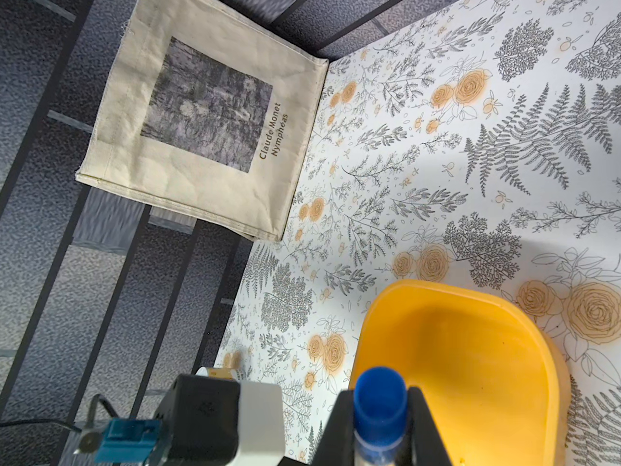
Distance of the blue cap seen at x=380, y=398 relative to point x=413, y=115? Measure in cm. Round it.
39 centimeters

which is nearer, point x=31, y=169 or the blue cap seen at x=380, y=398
The blue cap seen at x=380, y=398

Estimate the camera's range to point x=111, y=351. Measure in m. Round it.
0.68 meters

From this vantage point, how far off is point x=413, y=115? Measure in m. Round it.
0.40 meters

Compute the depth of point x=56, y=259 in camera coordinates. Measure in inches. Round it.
25 inches

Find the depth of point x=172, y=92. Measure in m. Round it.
0.57 meters

